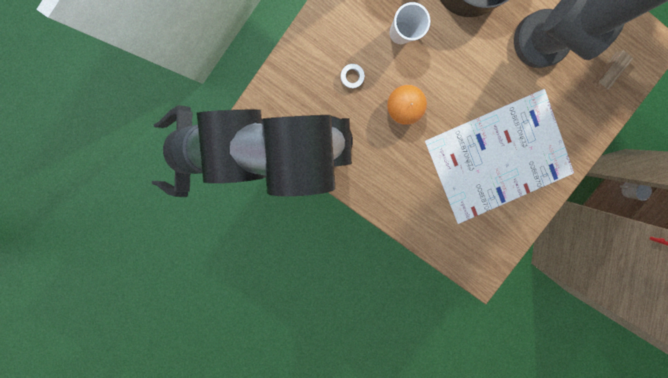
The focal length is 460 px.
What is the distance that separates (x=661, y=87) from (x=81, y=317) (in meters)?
2.647

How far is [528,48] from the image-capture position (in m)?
1.005

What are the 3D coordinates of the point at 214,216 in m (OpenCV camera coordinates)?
(-0.497, 0.113, 1.930)

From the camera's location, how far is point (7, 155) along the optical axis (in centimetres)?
184.5

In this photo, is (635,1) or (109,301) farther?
(109,301)

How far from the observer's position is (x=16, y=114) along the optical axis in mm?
1827

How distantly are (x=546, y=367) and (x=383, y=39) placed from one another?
1.805 meters

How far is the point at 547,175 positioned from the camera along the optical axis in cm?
108.1

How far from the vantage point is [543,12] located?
39.26 inches

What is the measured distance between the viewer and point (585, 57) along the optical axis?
884 mm

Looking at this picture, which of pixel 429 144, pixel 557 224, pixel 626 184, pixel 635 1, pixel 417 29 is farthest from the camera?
pixel 626 184

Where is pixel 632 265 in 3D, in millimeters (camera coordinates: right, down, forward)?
(921, 237, 1427)

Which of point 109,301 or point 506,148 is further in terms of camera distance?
point 109,301

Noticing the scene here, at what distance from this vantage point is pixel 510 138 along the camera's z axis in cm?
106.4

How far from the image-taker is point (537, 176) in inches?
42.52

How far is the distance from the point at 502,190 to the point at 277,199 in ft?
3.493

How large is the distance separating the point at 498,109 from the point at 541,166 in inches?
6.69
